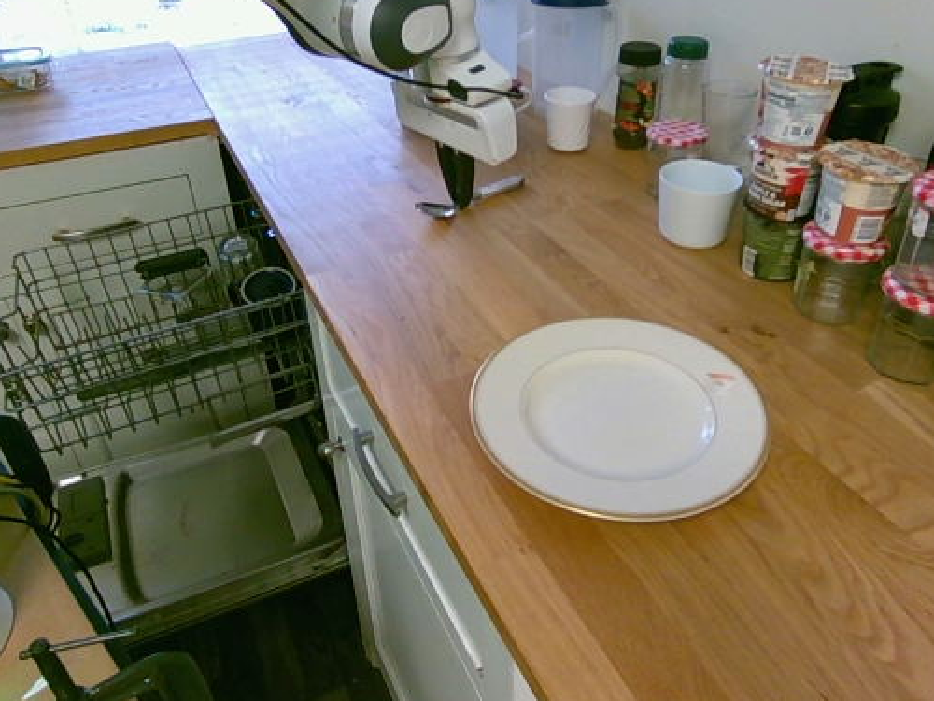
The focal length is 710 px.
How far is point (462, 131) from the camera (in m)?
0.873
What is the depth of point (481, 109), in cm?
82.1
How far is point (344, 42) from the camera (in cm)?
74.8
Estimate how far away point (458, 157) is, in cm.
91.9
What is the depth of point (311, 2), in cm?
76.0
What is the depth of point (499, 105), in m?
0.832
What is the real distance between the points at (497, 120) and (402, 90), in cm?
17.4
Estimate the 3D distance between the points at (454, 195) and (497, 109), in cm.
17.7
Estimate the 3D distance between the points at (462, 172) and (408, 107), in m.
0.115
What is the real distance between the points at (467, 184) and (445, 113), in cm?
10.3
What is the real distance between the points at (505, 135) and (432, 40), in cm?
14.3
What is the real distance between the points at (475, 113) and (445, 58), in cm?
7.1
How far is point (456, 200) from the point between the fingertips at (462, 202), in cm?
0.8
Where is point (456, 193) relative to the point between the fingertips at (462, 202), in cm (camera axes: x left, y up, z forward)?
0.7, 1.2, -0.9
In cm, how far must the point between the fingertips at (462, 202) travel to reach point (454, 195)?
1.7
